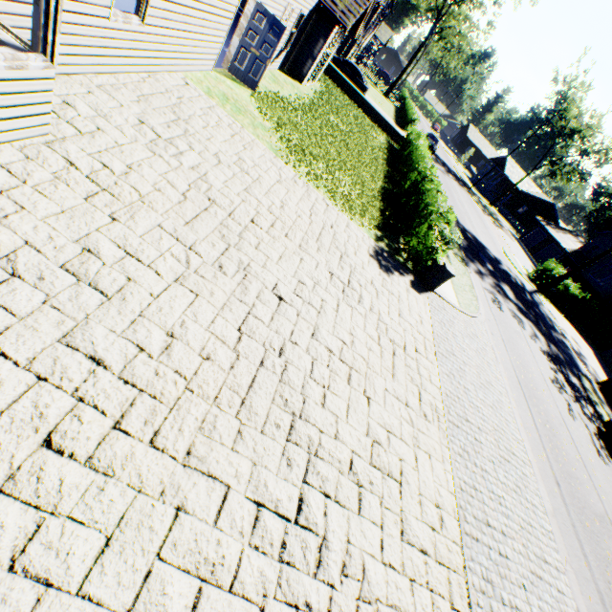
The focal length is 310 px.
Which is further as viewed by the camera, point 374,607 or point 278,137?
point 278,137

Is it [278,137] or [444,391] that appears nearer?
[444,391]

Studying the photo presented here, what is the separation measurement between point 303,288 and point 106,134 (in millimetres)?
4428

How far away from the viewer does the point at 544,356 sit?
15.4 m

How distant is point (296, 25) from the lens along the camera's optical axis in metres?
14.2

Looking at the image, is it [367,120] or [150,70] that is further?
[367,120]

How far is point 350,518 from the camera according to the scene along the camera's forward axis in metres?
4.02

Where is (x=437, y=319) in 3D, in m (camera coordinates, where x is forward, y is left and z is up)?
(9.59, -4.12, -0.43)

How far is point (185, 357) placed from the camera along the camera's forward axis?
3.90 m

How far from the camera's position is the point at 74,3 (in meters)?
4.88

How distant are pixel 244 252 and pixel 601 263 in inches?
1718

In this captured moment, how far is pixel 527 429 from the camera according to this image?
895cm

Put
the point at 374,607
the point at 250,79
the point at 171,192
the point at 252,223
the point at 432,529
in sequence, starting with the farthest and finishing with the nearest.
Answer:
the point at 250,79, the point at 252,223, the point at 171,192, the point at 432,529, the point at 374,607

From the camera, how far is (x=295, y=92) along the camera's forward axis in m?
15.2

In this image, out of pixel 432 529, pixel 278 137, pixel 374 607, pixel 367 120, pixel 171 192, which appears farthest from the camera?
pixel 367 120

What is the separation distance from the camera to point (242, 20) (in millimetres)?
9922

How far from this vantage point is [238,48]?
10344mm

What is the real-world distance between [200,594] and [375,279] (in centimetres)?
730

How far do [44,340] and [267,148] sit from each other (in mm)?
8048

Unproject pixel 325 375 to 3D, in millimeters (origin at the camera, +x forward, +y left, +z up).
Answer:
(5242, -336, -1188)

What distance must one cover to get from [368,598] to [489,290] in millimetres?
16085

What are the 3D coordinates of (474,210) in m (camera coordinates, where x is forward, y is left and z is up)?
(33.38, -18.41, 10.38)

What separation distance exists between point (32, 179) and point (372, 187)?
12.0 metres
